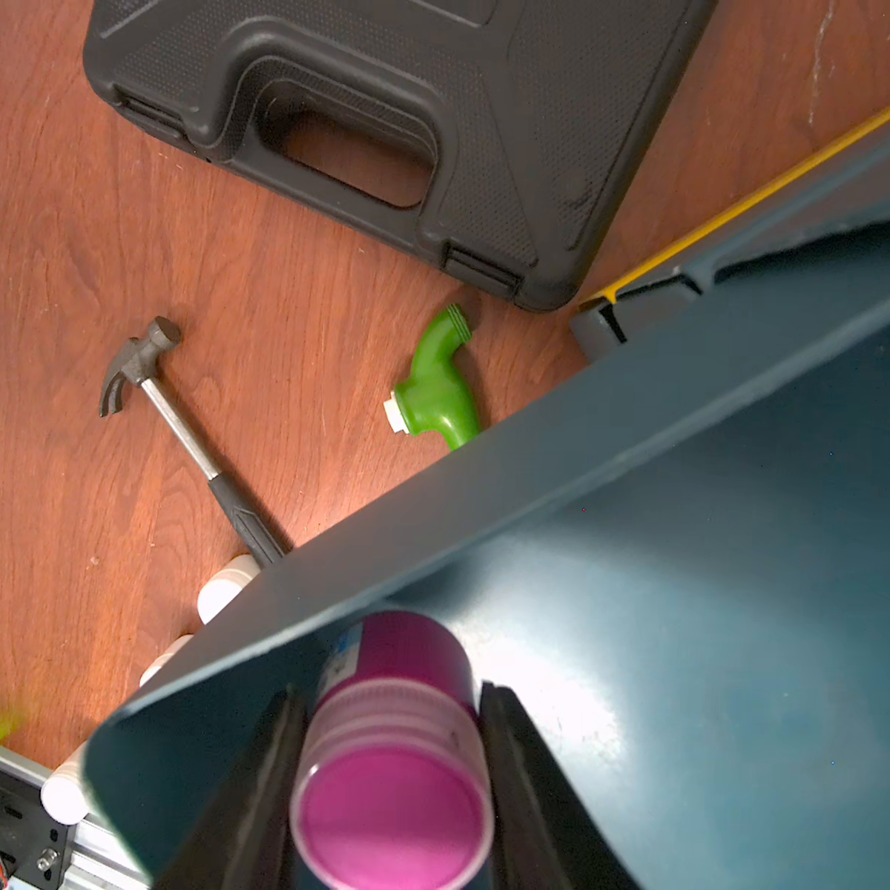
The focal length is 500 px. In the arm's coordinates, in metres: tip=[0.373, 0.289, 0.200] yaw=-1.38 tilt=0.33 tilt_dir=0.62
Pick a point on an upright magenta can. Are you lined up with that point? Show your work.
Upright magenta can: pixel (394, 817)
Where the gripper would land: (403, 723)
Error right in the picture ≈ 0.002 m
Error up in the picture ≈ 0.007 m (measured parallel to the ground, though from here the point appears below the landing spot)
Picture right, in the arm's axes = (cos(yaw), sin(yaw)) = (cos(-1.38), sin(-1.38)) = (0.190, -0.982)
Picture up, in the arm's axes = (-sin(yaw), cos(yaw)) = (0.982, 0.190)
Move = error right × picture right + error up × picture up = 0.002 × (0.190, -0.982) + 0.007 × (0.982, 0.190) = (0.007, -0.001) m
New position = tip + move = (0.373, 0.289) + (0.007, -0.001) = (0.380, 0.288) m
Length of the move = √(0.007² + (-0.001)²) = 0.007 m
Lined up (within 0.02 m)? 0.007 < 0.02, so yes
